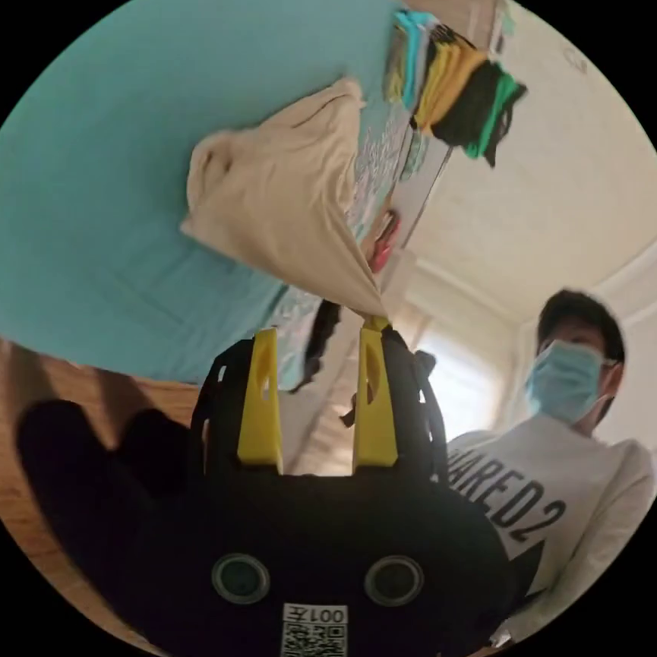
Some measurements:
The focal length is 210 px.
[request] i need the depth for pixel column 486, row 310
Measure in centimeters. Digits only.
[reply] 204.6
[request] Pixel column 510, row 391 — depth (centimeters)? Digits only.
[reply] 183.1
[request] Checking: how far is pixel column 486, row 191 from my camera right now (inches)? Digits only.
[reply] 43.7
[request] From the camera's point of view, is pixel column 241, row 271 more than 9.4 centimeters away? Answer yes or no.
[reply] Yes
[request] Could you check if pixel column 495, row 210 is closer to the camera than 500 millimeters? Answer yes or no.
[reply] No
